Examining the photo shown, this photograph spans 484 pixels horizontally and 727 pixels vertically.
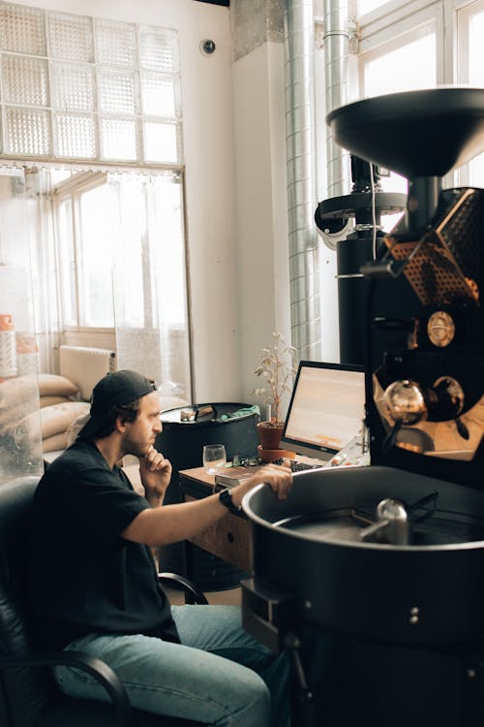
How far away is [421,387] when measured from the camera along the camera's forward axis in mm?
1226

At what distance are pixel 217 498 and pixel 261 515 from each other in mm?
437

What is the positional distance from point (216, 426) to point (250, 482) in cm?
197

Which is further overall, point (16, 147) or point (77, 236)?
point (77, 236)

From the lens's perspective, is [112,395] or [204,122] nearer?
[112,395]

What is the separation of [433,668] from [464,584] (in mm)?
153

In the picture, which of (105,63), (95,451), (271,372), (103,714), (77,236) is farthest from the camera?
(77,236)

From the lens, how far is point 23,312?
3.79 meters

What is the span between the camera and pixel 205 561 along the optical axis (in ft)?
11.0

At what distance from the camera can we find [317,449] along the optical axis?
8.18 ft

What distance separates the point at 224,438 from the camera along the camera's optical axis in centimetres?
347

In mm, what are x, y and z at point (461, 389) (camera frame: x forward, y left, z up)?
(1176, -358, -42)

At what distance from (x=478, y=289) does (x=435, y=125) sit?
269 mm

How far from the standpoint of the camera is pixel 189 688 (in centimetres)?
160

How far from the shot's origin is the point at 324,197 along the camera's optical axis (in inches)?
161

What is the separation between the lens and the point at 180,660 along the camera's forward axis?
164 centimetres

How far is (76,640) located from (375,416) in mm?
910

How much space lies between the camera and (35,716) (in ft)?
5.31

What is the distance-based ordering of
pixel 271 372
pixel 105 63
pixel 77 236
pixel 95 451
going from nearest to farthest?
pixel 95 451
pixel 271 372
pixel 105 63
pixel 77 236

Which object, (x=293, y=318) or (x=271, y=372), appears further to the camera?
(x=293, y=318)

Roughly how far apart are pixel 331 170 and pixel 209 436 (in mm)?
1569

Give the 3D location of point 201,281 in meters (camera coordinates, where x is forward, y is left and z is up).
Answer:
(4.27, 0.24, 0.48)

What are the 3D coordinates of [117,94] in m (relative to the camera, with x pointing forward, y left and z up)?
(3.92, 0.68, 1.46)
